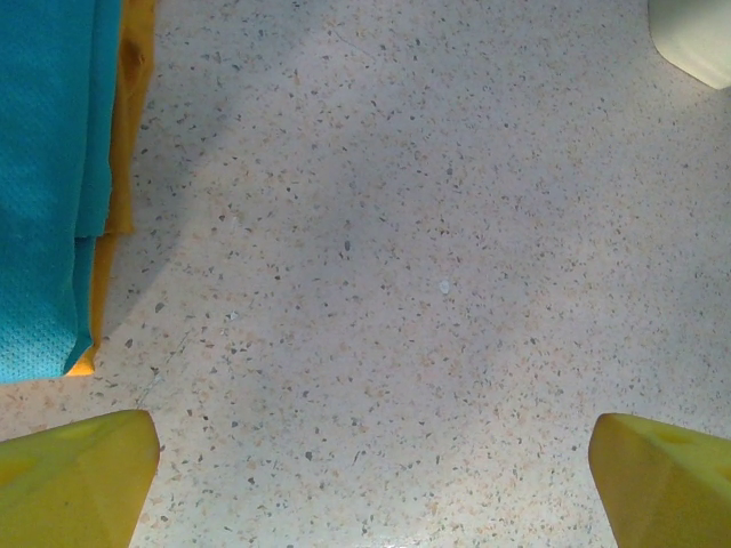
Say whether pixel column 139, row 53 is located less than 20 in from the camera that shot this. yes
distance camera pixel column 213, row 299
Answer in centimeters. I'd estimate 20.2 cm.
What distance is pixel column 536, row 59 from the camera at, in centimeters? I'd estimate 31.9 cm.
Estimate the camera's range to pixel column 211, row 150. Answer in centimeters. It's roughly 21.1 cm from the lens.
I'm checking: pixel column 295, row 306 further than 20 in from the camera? no
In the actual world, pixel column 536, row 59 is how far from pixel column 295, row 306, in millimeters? Just about 254 mm.
